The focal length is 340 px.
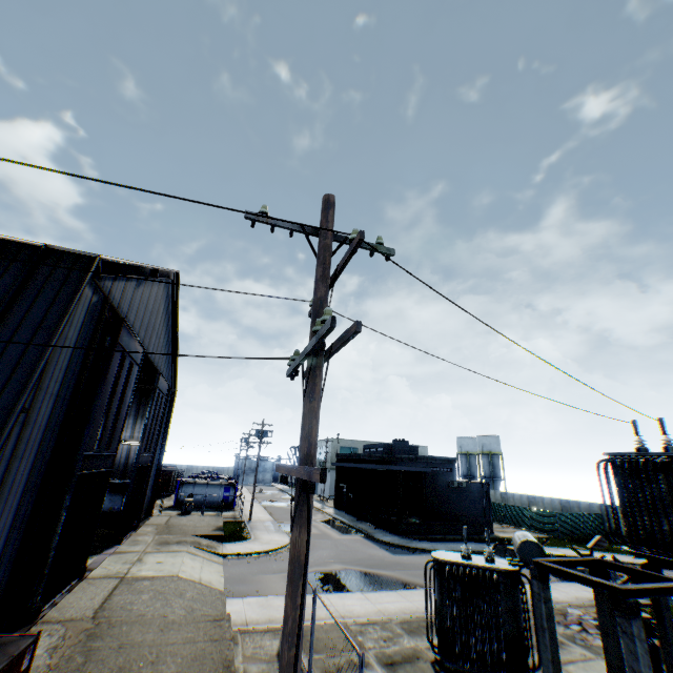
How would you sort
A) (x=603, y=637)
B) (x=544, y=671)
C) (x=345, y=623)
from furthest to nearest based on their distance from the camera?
(x=345, y=623)
(x=603, y=637)
(x=544, y=671)

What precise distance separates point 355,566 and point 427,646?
10.3 metres

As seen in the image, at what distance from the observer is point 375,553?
24.6 m

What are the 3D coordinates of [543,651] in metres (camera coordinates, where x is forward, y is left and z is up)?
(8.42, -5.17, -7.88)

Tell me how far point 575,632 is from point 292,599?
17054 millimetres

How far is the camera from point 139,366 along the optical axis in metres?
18.0

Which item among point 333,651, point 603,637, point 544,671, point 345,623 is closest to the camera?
point 544,671

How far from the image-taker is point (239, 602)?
47.2 feet

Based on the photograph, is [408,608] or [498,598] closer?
[498,598]

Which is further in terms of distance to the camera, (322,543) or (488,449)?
(488,449)

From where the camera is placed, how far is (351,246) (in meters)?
3.93

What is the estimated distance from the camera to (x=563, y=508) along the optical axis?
41.3 metres

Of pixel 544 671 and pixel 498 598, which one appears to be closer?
pixel 544 671

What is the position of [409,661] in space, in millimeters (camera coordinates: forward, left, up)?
(10719, -2328, -10367)

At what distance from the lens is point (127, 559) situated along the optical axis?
1736 centimetres

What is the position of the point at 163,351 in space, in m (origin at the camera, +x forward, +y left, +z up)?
(24.25, 12.47, -1.10)

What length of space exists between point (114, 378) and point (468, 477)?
6794 centimetres

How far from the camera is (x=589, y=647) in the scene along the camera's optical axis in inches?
488

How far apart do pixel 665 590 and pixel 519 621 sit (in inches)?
182

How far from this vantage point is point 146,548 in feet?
64.5

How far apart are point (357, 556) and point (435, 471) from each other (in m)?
14.7

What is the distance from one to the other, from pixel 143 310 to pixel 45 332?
9.04 m

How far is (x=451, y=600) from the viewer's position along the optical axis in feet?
36.3
